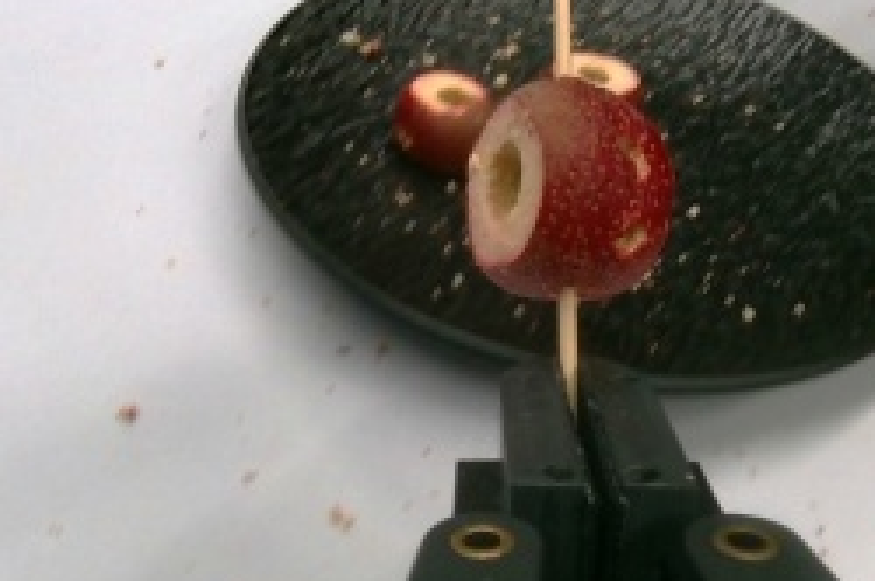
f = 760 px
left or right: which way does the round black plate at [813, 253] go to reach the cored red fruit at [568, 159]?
left
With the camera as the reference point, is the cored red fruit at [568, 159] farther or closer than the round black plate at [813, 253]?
closer
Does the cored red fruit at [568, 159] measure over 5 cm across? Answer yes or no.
No
